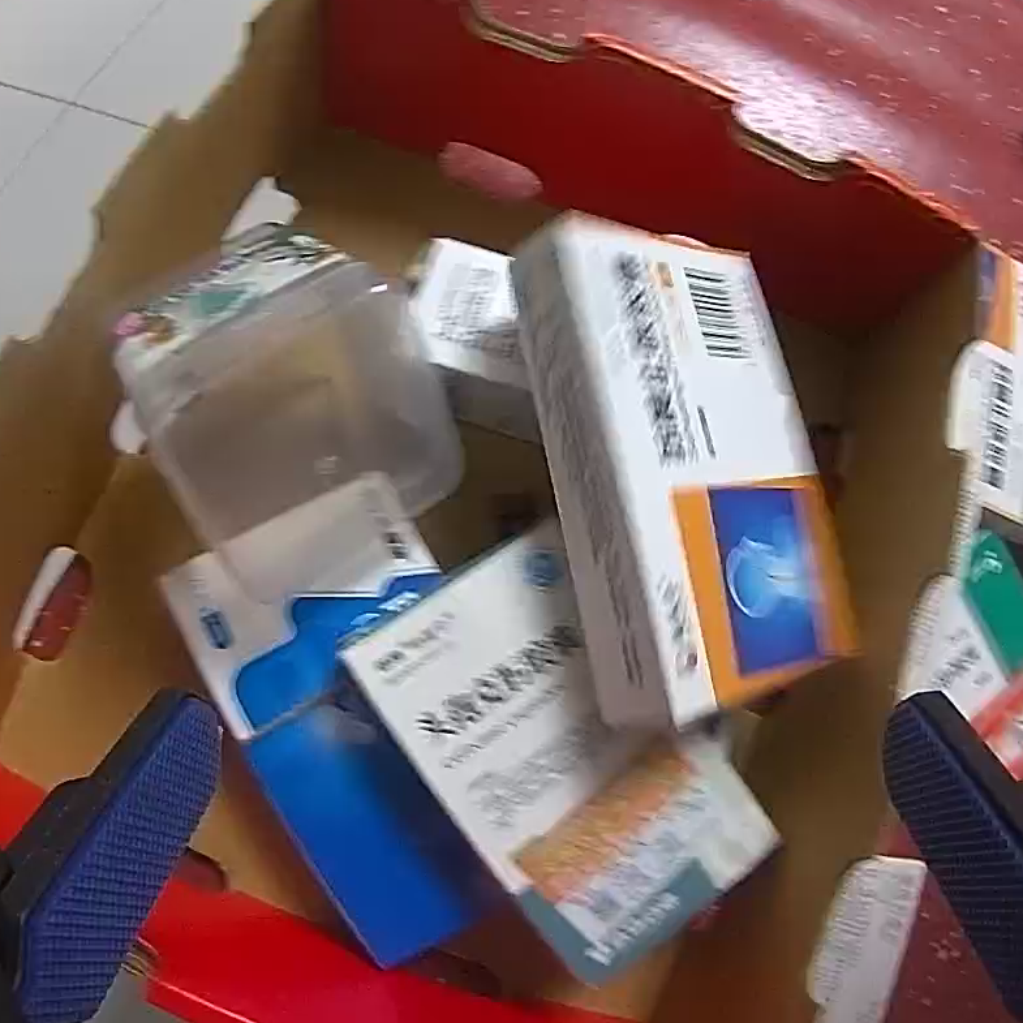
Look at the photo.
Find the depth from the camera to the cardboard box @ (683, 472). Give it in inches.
Around 8.1 inches.

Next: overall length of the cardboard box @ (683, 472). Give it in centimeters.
Around 13.4 centimeters.

